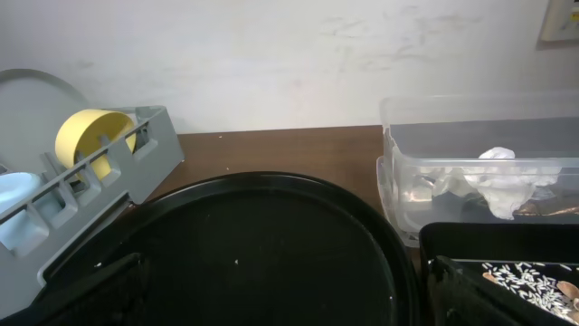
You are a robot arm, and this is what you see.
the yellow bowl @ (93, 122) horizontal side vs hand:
Left.
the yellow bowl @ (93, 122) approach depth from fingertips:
32.0 centimetres.
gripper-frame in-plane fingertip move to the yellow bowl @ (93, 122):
27.3 centimetres left / 4.8 centimetres down.
